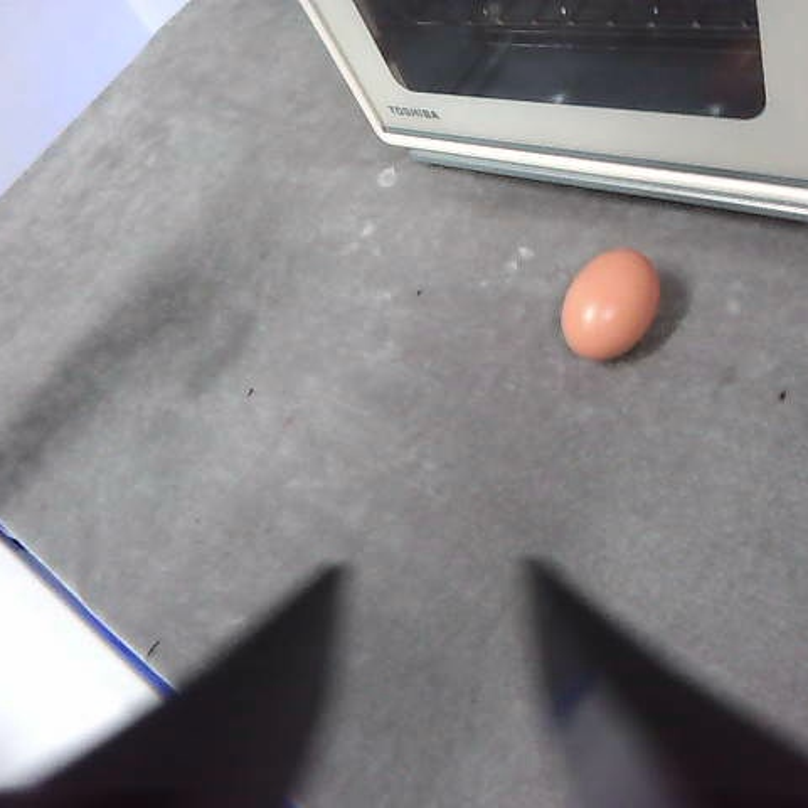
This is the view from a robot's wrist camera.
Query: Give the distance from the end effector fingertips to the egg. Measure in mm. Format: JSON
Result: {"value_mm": 253}
